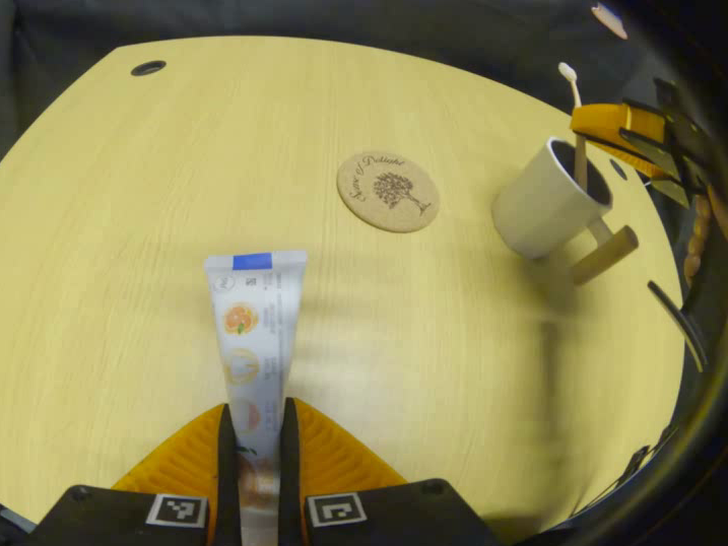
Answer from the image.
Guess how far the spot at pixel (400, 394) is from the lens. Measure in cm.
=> 23.1 cm
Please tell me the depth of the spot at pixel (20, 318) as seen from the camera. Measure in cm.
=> 15.9 cm
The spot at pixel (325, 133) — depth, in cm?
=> 33.5 cm
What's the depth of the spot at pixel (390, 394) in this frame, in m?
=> 0.229 m
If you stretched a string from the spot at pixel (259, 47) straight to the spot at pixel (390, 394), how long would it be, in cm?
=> 61.3 cm
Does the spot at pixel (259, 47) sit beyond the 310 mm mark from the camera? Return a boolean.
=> true
